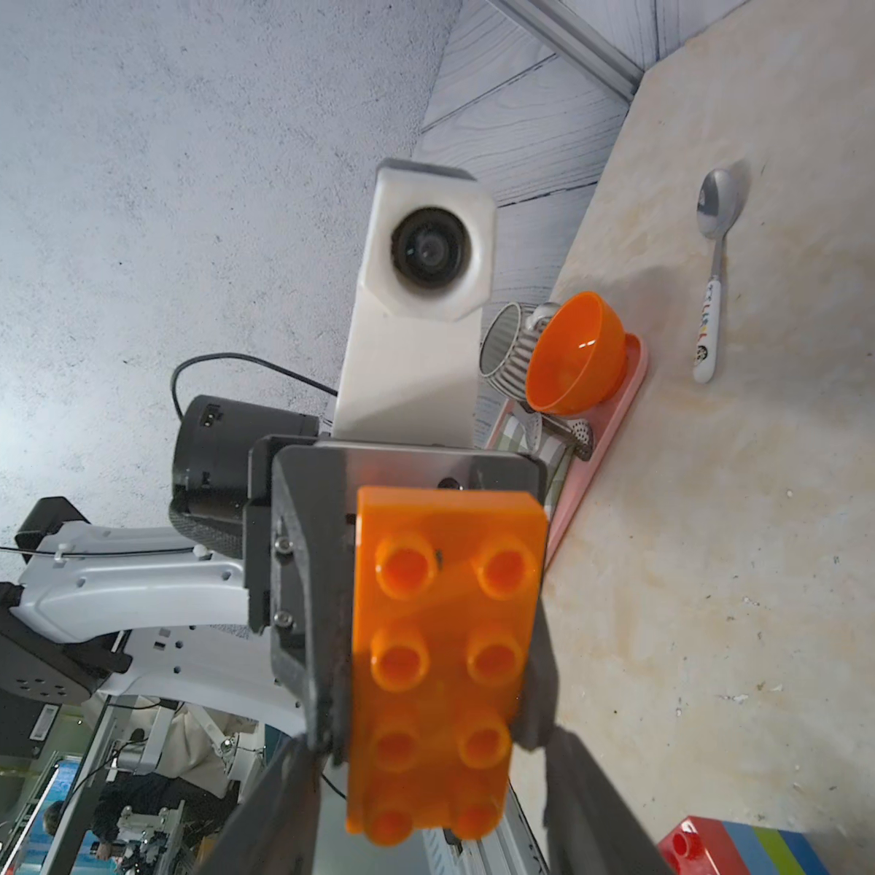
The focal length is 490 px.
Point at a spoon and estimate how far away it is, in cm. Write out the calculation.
Pixel: (719, 198)
Endpoints: (714, 369), (719, 168)
Span in the image = √((719 − 714)² + (369 − 168)²) = 201 px
Actual span ≈ 15.9 cm
Depth = focal length × actual span ÷ span in the image = 490 × 15.9 ÷ 201 = 38.8 cm
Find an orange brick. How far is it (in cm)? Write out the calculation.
Pixel: (452, 548)
Endpoints: (353, 664), (522, 670)
Span in the image = √((522 − 353)² + (670 − 664)²) = 169 px
Actual span ≈ 2.9 cm
Depth = focal length × actual span ÷ span in the image = 490 × 2.9 ÷ 169 = 8.4 cm
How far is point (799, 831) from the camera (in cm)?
23.3
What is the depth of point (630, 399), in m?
0.43
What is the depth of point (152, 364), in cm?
65.6
